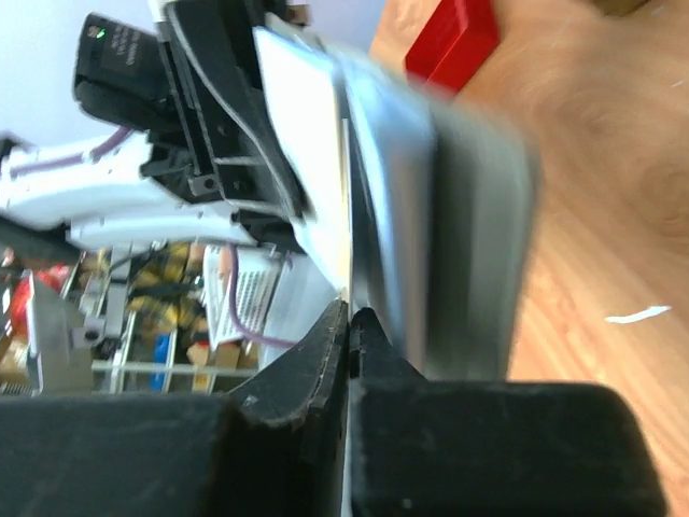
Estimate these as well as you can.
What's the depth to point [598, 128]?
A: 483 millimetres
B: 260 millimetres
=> B
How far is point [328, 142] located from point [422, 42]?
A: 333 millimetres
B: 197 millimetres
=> A
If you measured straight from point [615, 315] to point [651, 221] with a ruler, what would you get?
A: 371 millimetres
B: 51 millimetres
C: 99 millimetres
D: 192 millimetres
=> B
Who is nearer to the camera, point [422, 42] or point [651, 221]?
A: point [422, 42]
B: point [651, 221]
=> B
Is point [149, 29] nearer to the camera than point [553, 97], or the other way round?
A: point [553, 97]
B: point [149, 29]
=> A
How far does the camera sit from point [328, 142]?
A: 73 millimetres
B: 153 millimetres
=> B
